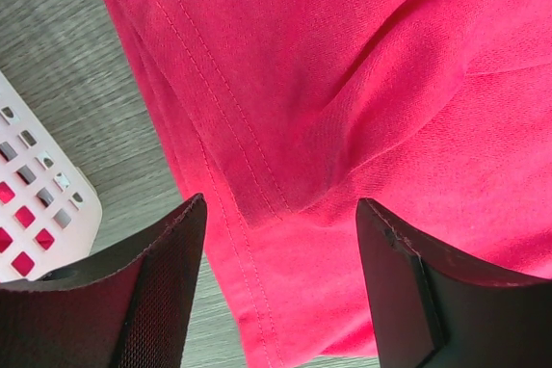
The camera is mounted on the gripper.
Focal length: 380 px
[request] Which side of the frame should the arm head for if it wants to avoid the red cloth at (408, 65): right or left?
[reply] left
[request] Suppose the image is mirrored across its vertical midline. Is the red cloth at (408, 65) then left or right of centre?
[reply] left
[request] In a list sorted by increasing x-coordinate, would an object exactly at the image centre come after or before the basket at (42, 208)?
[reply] after
